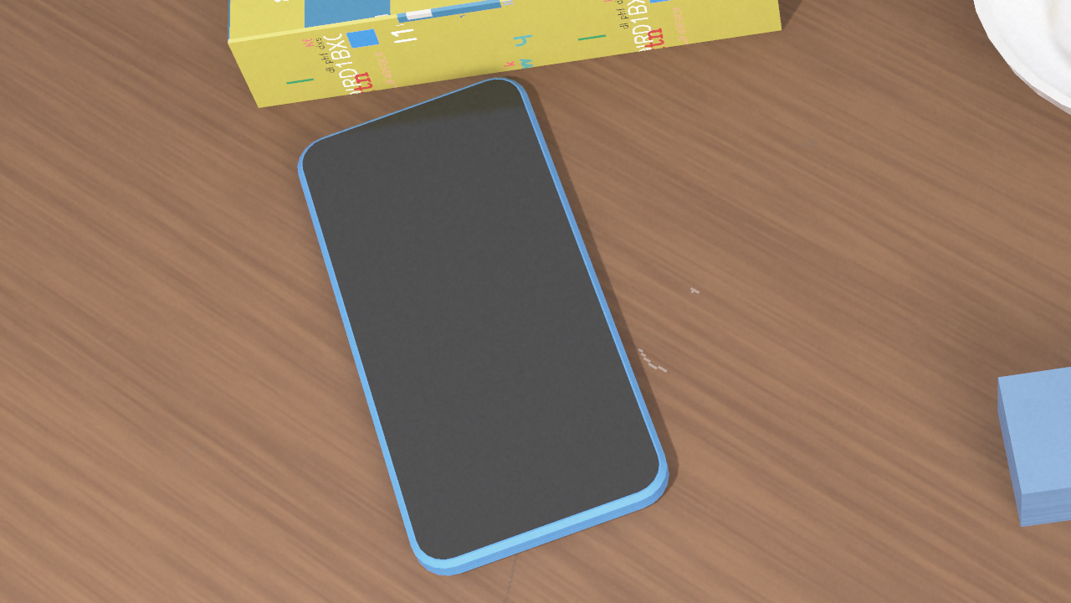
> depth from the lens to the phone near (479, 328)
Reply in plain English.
The depth of the phone near (479, 328) is 66.4cm.
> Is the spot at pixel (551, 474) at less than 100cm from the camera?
yes
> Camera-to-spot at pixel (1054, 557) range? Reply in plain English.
In camera coordinates, the spot at pixel (1054, 557) has a depth of 60.7cm.
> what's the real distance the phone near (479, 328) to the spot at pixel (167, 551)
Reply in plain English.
A string stretched from the phone near (479, 328) to the spot at pixel (167, 551) would measure 11.0cm.
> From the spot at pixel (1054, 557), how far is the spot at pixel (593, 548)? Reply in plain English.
distance from the spot at pixel (1054, 557) to the spot at pixel (593, 548) is roughly 12.5cm
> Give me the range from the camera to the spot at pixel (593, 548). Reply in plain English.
In this image, the depth of the spot at pixel (593, 548) is roughly 63.1cm.
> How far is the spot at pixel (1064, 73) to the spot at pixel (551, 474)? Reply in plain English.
The spot at pixel (1064, 73) and the spot at pixel (551, 474) are 19.5cm apart.
